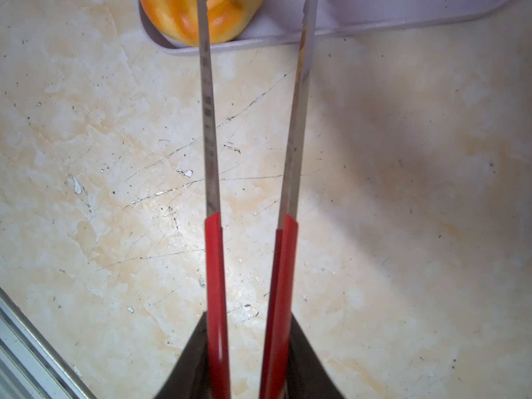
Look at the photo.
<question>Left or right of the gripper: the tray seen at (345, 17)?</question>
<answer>right</answer>
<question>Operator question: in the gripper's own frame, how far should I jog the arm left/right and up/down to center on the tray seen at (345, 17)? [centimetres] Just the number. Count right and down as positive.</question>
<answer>7.4, -12.3</answer>
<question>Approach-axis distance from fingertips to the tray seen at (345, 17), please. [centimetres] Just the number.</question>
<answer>14.1</answer>
